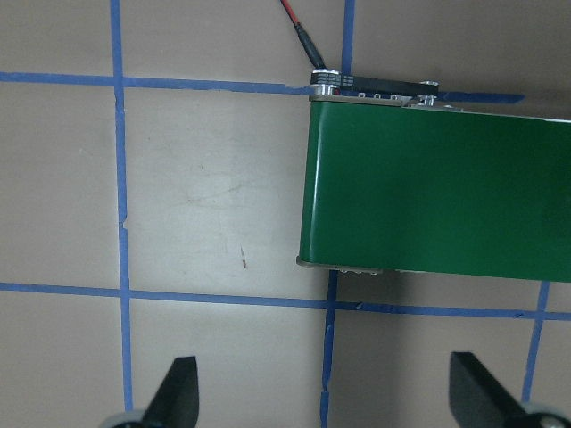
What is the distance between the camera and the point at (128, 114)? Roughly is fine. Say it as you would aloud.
forty-four centimetres
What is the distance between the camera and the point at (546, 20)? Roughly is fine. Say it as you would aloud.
forty-one centimetres
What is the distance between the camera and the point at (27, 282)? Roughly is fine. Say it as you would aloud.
forty-eight centimetres
